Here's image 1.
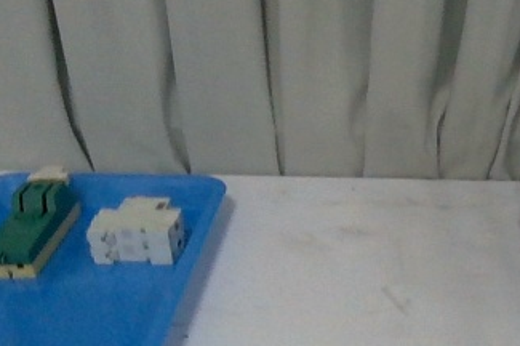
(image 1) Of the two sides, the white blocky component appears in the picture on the left.
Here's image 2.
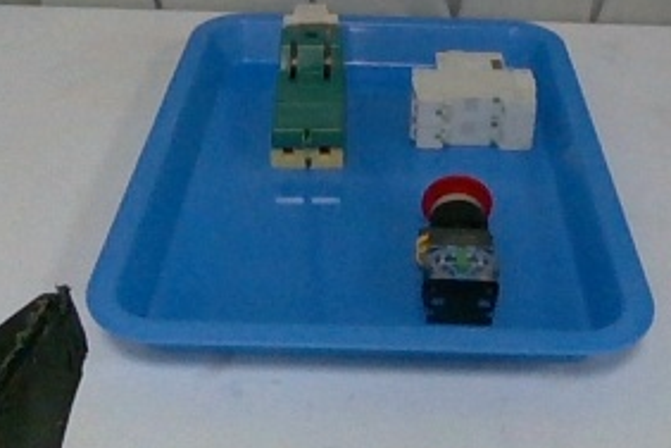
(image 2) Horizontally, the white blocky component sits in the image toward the right.
